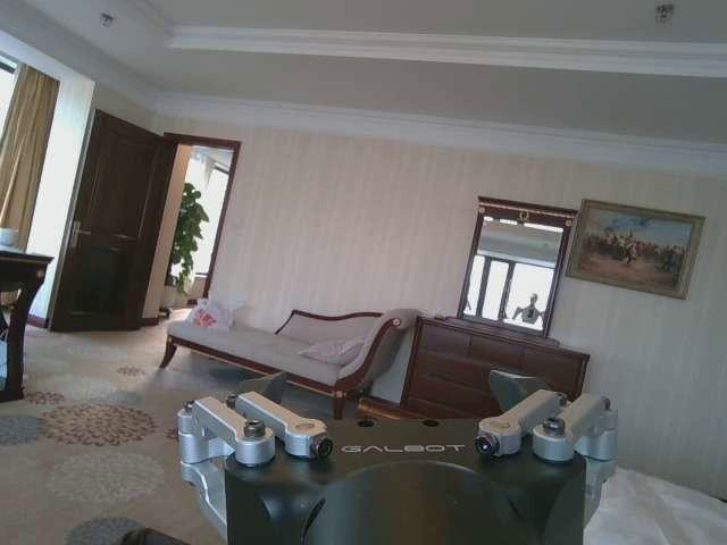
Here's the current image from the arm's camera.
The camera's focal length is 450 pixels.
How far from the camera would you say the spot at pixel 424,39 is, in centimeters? 265.2 centimeters
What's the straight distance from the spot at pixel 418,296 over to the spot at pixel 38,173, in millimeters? 3397 millimeters
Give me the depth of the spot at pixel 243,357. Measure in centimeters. 324.8 centimeters
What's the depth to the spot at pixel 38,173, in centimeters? 380.8 centimeters
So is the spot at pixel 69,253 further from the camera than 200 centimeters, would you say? Yes
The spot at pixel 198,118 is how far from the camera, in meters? 4.227 meters
